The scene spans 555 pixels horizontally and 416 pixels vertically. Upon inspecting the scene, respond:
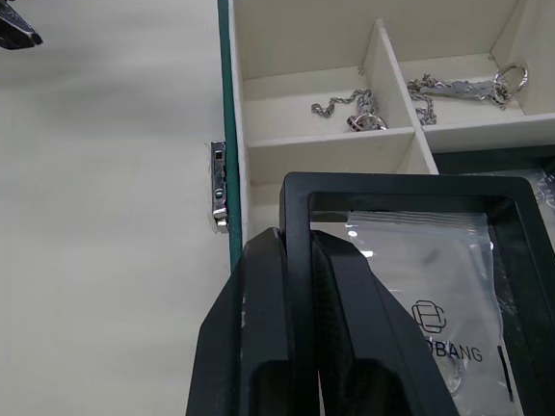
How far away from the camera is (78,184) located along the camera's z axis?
205 mm

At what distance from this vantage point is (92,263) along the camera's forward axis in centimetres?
18.3

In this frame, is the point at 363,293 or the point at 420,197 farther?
the point at 420,197

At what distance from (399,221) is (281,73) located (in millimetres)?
153

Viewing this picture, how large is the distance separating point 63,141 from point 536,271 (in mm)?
236

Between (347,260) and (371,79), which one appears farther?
(371,79)

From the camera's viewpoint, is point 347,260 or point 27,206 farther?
point 27,206

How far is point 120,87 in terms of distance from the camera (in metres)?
0.241

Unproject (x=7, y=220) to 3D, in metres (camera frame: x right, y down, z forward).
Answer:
(-0.144, 0.006, 0.195)

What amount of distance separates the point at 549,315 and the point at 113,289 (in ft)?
0.548

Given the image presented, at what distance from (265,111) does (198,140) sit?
0.140 ft

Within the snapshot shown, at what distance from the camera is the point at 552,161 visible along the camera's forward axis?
18.5 centimetres

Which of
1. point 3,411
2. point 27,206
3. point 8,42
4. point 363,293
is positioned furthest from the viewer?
point 27,206

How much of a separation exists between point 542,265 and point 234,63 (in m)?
0.132

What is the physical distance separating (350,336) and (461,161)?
0.149m

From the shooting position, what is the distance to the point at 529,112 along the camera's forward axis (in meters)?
0.205

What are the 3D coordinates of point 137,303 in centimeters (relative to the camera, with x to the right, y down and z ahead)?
(-6.5, 4.5, 17.3)

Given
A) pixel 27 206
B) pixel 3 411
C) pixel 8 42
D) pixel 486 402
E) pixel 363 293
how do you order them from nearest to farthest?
pixel 363 293
pixel 486 402
pixel 8 42
pixel 3 411
pixel 27 206

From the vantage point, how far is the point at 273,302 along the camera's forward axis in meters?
0.067

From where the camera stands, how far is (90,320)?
170 mm

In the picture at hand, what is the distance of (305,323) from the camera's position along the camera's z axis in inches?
3.19

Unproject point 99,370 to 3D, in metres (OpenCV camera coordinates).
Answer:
(-0.077, 0.070, 0.159)

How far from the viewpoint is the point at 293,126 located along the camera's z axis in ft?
0.710
